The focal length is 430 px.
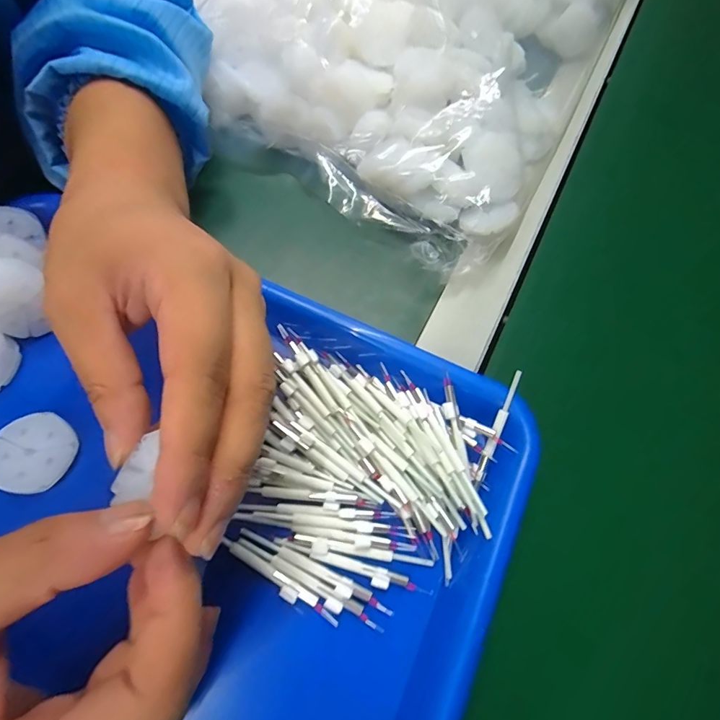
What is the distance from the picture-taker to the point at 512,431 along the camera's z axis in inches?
8.66

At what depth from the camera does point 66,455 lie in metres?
0.22

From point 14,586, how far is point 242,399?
0.08 meters

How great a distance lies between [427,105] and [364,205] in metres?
0.07

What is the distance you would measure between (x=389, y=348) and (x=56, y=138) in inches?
8.83

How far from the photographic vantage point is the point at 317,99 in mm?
283

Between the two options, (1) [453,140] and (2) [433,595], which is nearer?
(2) [433,595]

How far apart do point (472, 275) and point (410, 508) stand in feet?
0.49

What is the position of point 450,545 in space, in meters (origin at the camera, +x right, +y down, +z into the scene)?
(0.044, 0.089, 0.211)

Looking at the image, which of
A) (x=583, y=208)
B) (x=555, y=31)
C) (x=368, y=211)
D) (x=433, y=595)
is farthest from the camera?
(x=583, y=208)

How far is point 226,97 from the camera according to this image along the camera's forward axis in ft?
0.97

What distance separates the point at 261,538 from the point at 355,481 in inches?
2.06

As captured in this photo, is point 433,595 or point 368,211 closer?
point 433,595

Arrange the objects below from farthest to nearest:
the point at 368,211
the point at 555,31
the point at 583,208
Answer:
the point at 583,208, the point at 555,31, the point at 368,211

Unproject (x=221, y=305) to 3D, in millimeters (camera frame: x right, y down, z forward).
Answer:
(-50, -20, 155)

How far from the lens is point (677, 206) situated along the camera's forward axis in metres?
1.15

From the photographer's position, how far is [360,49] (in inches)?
11.46

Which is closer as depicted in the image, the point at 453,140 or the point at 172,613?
the point at 172,613

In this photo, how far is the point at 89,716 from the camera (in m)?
0.12

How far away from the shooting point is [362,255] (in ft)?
0.96

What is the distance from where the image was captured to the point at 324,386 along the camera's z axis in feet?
0.76

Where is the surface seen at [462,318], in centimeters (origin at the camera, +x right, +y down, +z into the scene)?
(6.7, -2.8, 28.4)

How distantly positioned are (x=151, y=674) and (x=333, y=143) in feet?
0.94
